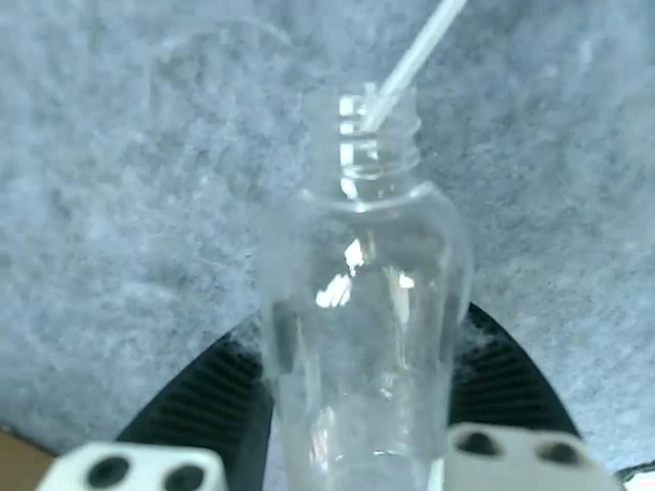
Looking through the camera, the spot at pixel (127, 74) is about 92 mm away.
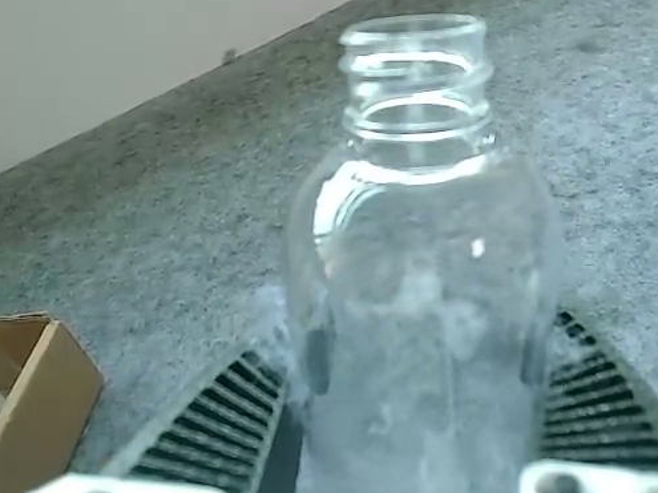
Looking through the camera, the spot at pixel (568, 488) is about 78 mm away.
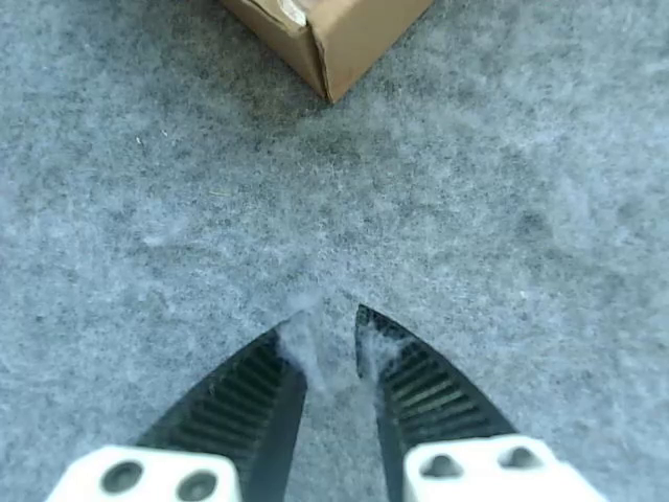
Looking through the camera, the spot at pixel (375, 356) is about 112 mm away.
